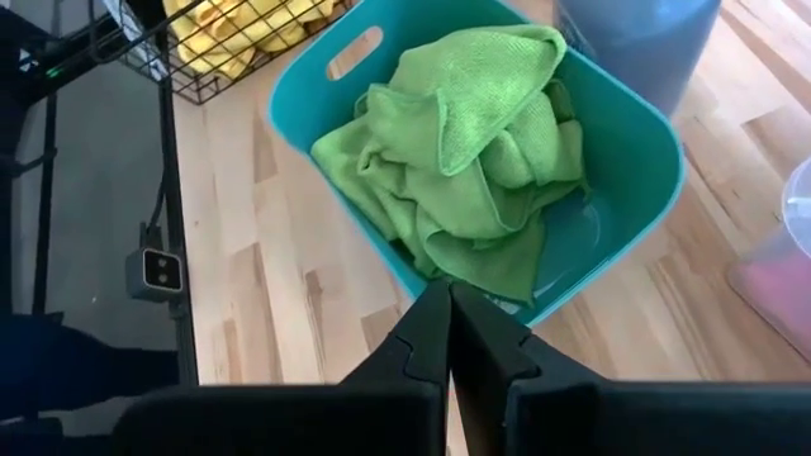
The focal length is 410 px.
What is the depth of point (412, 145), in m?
0.275
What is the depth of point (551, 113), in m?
0.271
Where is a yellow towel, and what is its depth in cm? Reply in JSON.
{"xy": [221, 20], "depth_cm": 45.1}
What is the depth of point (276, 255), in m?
0.428
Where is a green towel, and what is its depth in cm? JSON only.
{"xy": [454, 157], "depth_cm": 26.5}
